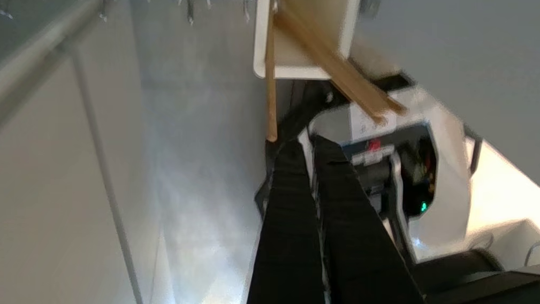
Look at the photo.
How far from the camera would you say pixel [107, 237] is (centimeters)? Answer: That's 50.0 centimeters.
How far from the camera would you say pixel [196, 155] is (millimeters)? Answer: The camera is 1007 millimeters from pixel [196, 155].
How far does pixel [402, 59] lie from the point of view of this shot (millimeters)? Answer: About 382 millimeters.
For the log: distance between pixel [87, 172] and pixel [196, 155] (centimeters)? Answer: Roughly 57.2 centimeters in a straight line.
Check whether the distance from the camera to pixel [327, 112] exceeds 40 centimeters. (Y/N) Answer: Y
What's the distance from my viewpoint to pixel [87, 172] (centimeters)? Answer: Roughly 43.6 centimeters from the viewpoint.
